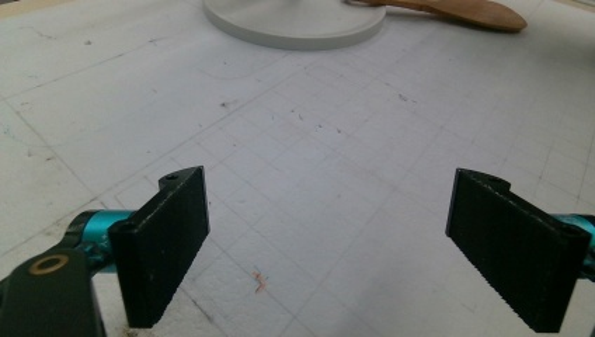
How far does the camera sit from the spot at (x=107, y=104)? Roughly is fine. In camera coordinates, the spot at (x=107, y=104) has a depth of 9 inches.
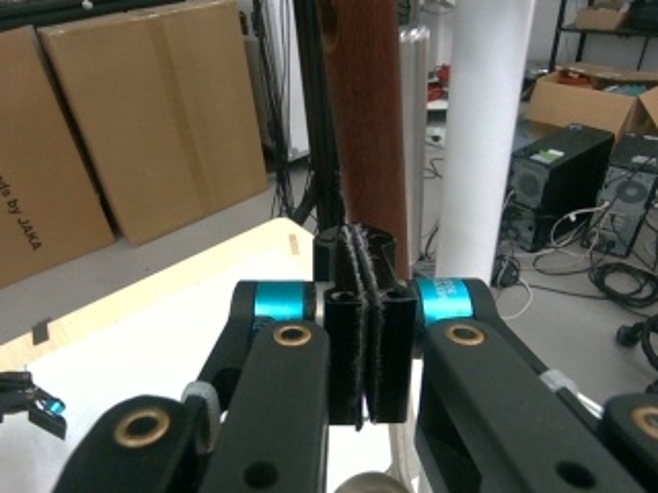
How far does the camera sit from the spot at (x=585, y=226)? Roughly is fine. In camera coordinates, the spot at (x=585, y=226) has a depth of 66 inches.
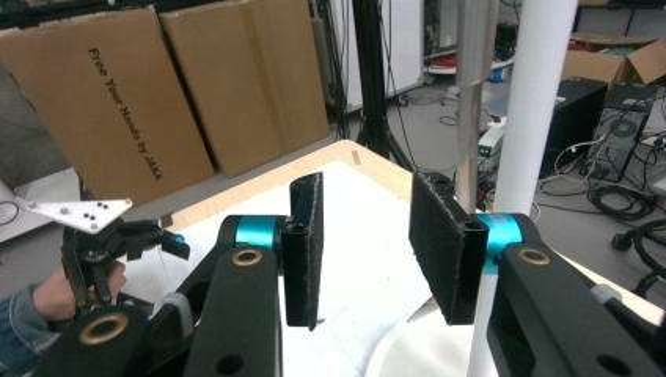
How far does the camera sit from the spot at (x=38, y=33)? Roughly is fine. In camera coordinates, the spot at (x=38, y=33) has a depth of 56 inches.
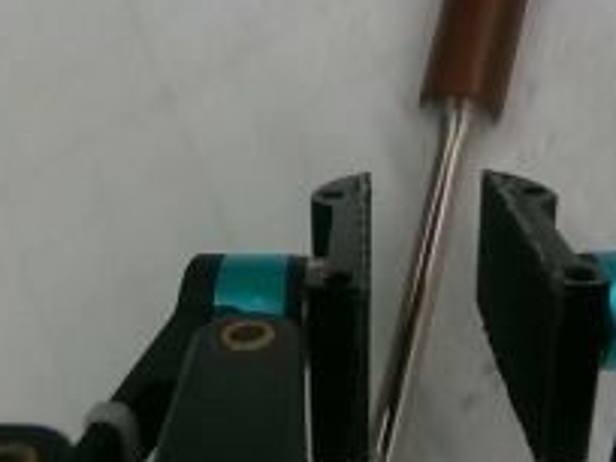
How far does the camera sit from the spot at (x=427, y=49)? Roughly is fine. In camera coordinates, the spot at (x=427, y=49) has a depth of 6 inches.
